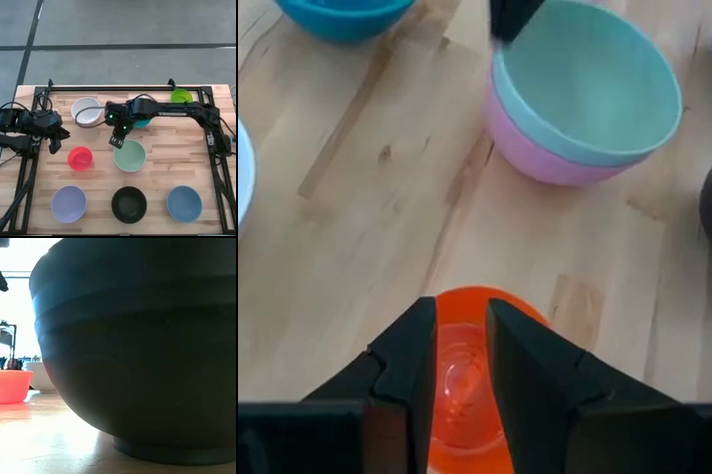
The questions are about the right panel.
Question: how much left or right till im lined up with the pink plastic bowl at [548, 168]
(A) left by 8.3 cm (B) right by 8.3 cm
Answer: (B) right by 8.3 cm

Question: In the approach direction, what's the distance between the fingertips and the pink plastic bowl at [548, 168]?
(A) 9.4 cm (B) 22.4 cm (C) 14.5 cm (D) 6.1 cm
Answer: (B) 22.4 cm

